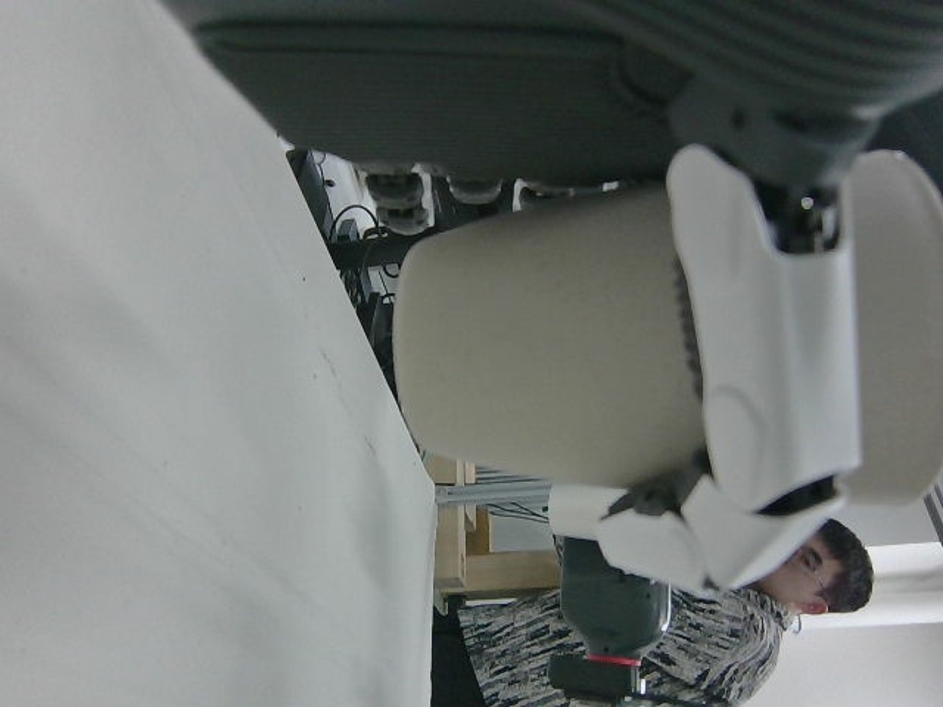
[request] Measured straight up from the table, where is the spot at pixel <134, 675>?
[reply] ~0.0 cm
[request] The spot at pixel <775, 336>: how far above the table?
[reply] ~26.9 cm
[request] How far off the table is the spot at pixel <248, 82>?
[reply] ~20.9 cm
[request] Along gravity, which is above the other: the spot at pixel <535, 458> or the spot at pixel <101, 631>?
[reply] The spot at pixel <535, 458>
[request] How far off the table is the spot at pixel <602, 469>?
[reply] ~25.1 cm
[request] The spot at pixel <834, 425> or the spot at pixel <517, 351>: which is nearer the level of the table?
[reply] The spot at pixel <517, 351>
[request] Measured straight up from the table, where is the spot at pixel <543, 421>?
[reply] ~24.2 cm
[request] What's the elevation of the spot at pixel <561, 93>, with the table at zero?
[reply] ~24.7 cm
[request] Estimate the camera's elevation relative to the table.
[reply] ~24.3 cm
